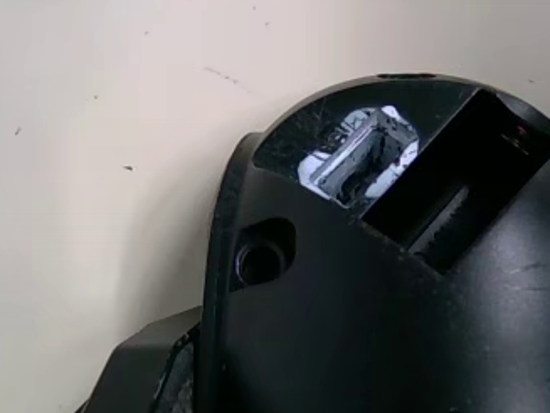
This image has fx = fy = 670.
Which is the more faraway one, the spot at pixel (387,318) or the spot at pixel (377,29)?
A: the spot at pixel (387,318) B: the spot at pixel (377,29)
Answer: B
The spot at pixel (174,408) and the spot at pixel (377,29): distance?
A: 0.085 m B: 0.046 m
Answer: A
Give me the depth of the spot at pixel (237,334).
A: 0.078 m B: 0.037 m C: 0.018 m
Answer: A
what is distance of the spot at pixel (352,128) to the camera
A: 0.088 m B: 0.133 m C: 0.059 m D: 0.039 m
Answer: A
the depth at the spot at pixel (243,397)?
A: 0.075 m B: 0.041 m
Answer: A
